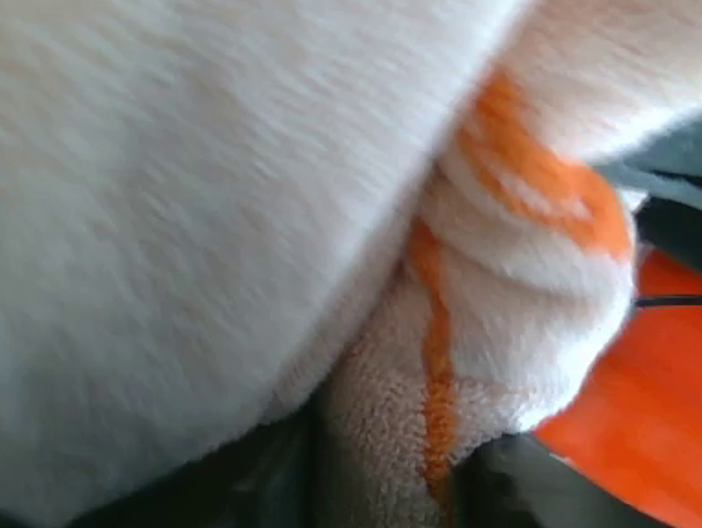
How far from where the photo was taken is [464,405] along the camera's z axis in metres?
0.104

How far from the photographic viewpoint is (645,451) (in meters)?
0.780

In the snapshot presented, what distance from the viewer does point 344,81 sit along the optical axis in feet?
0.272

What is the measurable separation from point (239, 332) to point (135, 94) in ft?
0.111

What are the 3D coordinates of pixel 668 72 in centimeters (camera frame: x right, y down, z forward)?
(3.9, -2.3, 8.6)

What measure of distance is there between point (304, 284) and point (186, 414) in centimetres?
2.4

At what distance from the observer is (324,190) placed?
0.089 m

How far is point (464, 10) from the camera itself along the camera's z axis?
0.081 meters

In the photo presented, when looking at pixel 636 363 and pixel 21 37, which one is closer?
pixel 21 37

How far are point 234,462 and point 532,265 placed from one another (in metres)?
0.049

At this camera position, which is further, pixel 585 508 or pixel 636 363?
pixel 636 363

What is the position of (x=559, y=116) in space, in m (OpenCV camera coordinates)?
(0.027, -0.019, 0.093)

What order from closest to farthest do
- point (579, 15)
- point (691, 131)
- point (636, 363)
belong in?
point (579, 15), point (691, 131), point (636, 363)

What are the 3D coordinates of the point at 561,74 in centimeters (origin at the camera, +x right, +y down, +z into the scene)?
(2.7, -2.4, 9.1)

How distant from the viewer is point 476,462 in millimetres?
96

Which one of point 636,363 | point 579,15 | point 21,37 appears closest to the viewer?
point 21,37

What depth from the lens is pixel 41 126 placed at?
7.1cm

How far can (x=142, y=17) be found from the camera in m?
0.071

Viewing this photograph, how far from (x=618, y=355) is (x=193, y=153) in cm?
76.2

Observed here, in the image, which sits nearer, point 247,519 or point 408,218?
point 247,519

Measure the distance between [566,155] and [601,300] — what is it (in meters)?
0.022

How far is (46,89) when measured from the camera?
0.070 meters
